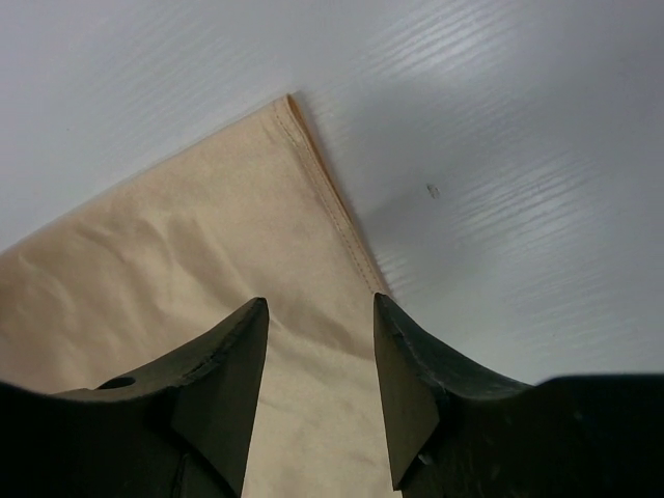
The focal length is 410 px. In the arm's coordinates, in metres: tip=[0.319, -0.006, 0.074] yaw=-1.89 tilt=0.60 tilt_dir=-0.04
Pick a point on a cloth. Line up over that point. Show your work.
Cloth: at (239, 218)
Where the gripper would land: (343, 260)
Gap right in the picture ≈ -0.052 m
Gap up in the picture ≈ 0.020 m
Picture right, in the arm's axes = (cos(yaw), sin(yaw)) = (cos(-1.89), sin(-1.89)) = (-0.314, -0.949)
Picture up, in the arm's axes = (-sin(yaw), cos(yaw)) = (0.949, -0.314)
Move = gap right * picture right + gap up * picture up = -0.052 * (-0.314, -0.949) + 0.020 * (0.949, -0.314) = (0.035, 0.043) m
New position = tip + move = (0.319, -0.006) + (0.035, 0.043) = (0.354, 0.037) m
Distance to move = sqrt(0.035^2 + 0.043^2) = 0.055 m
Already lined up (within 0.02 m)? 0.055 >= 0.02, so no
